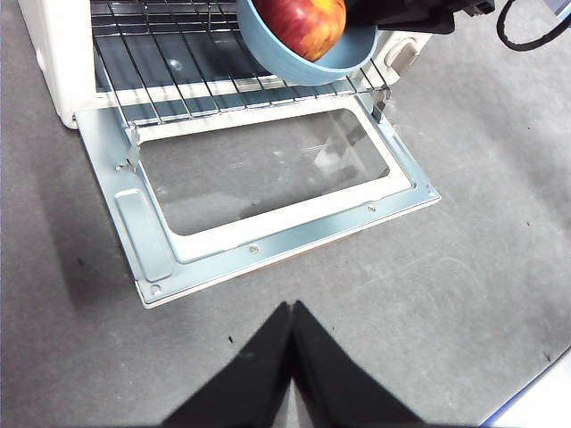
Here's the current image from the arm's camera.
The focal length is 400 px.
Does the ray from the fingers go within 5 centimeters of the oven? no
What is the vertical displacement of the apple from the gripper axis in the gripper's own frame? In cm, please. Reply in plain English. The vertical component of the apple's offset from the gripper axis, in the wrist image, is 10 centimeters up.
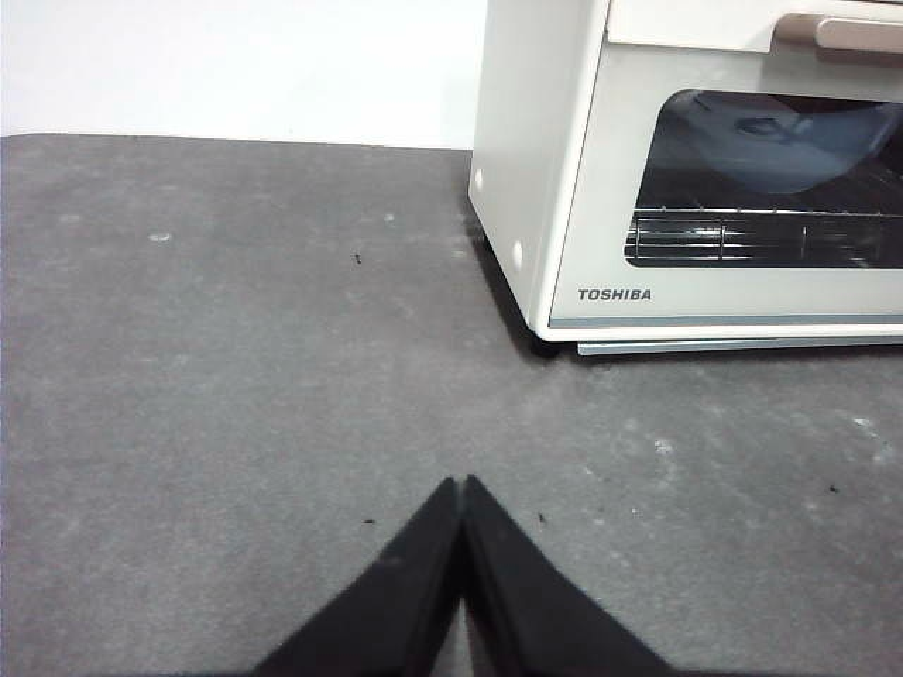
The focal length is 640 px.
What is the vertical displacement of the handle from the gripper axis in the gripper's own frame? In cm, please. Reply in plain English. The vertical component of the handle's offset from the gripper axis, in the wrist image, is 10 centimeters up.
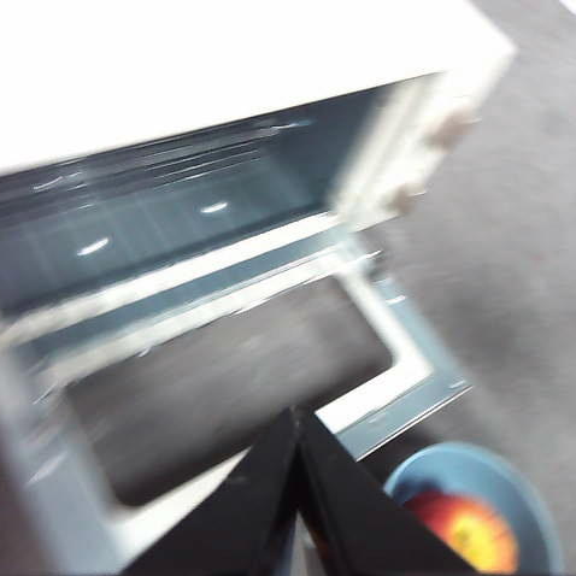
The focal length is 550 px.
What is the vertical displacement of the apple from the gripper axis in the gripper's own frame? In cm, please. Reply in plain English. The vertical component of the apple's offset from the gripper axis, in the wrist image, is 17 centimeters down.
